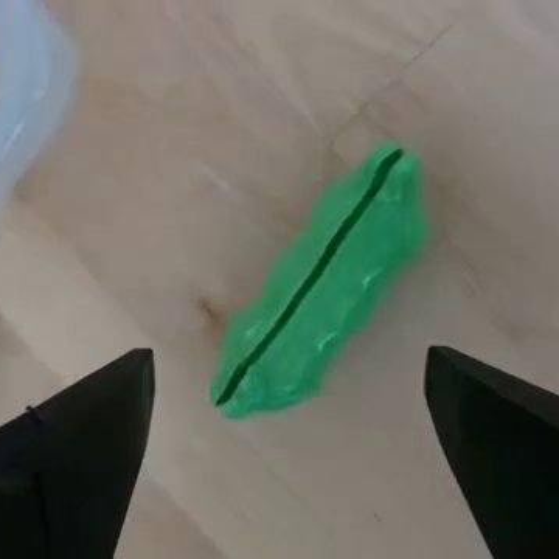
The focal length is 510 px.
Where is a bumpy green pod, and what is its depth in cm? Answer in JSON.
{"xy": [323, 288], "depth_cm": 13.4}
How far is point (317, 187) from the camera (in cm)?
15.5
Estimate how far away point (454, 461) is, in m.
0.09
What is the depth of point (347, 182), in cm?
12.8
